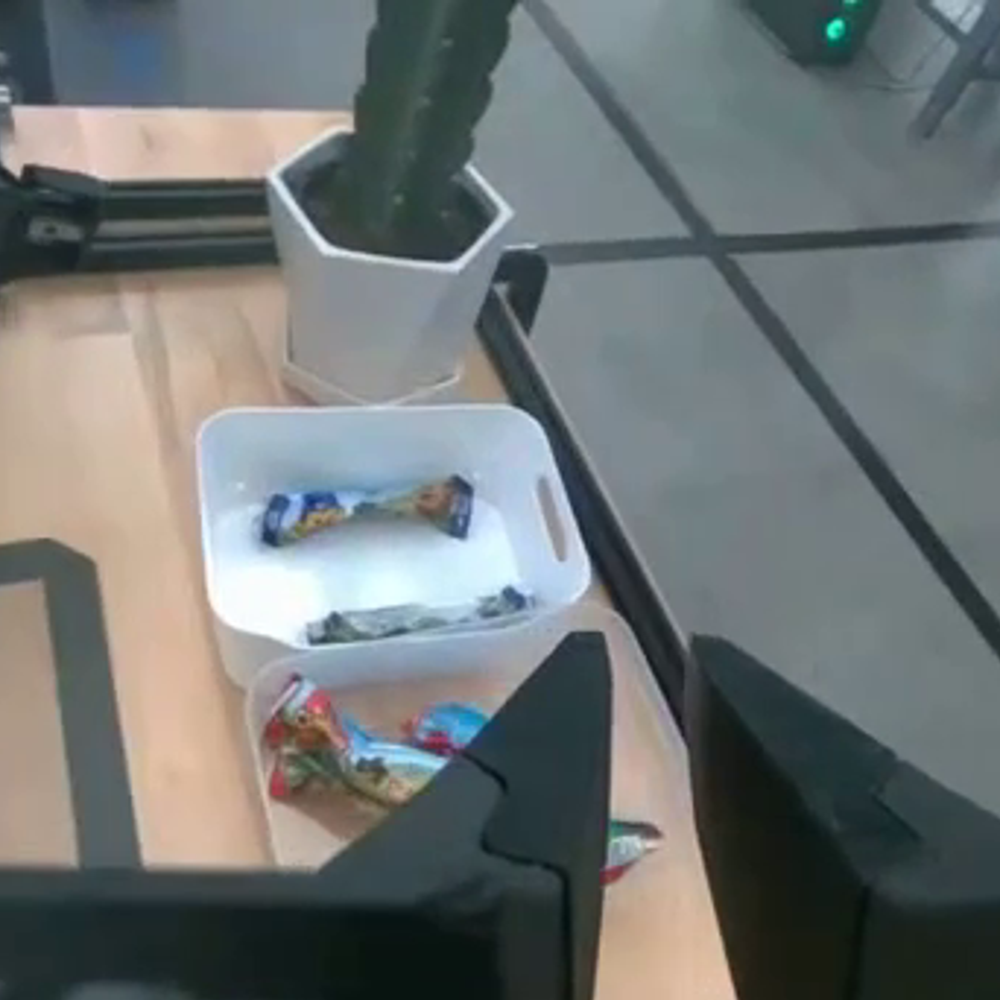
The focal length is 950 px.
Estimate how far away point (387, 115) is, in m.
0.510
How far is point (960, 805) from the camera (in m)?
0.067
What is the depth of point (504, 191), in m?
2.354
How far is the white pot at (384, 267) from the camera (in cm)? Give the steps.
Physical size ≈ 12.8 cm
Edge pixels: (282, 267), (495, 267)
Size in pixels = 495 - 282 = 213 px
Distance = focal length · physical size / size in pixels = 950 · 12.8 / 213 = 57.1 cm
